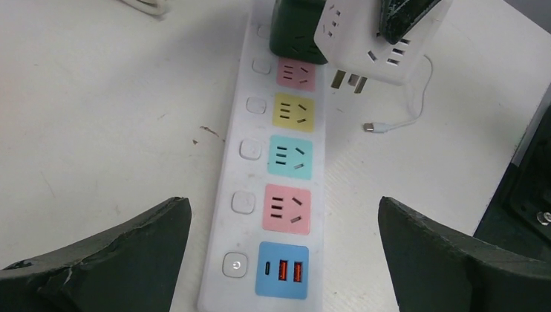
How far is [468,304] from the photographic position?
0.232ft

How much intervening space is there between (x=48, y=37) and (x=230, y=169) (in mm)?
209

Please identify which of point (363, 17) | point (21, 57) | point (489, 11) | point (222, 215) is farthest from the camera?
point (489, 11)

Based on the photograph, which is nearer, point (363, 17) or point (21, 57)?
point (363, 17)

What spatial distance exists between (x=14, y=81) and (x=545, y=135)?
20.58 inches

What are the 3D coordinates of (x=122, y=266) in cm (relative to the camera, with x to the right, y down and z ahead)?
(-4.3, 3.1, 9.1)

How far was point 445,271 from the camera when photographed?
3.23 inches

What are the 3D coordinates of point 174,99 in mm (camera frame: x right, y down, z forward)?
(-88, -50, 288)

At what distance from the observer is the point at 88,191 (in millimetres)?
236

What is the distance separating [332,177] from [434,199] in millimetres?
101

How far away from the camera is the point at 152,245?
109mm

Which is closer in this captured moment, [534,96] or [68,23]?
[68,23]

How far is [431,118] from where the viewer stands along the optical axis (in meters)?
0.341

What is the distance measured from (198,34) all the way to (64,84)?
13.0 cm

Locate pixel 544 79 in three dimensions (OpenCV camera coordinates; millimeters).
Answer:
(362, -103, 418)

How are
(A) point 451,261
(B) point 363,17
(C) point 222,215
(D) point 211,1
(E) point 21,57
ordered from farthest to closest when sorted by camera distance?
(D) point 211,1 > (E) point 21,57 > (C) point 222,215 > (B) point 363,17 > (A) point 451,261

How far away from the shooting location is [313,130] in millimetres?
267

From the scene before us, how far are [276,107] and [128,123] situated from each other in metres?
0.122

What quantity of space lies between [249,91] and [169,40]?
11.0cm

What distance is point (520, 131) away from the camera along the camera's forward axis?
0.360 meters

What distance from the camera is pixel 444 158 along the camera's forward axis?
0.318 meters

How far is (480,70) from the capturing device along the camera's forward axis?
39.7 cm

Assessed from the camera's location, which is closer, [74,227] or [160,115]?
[74,227]
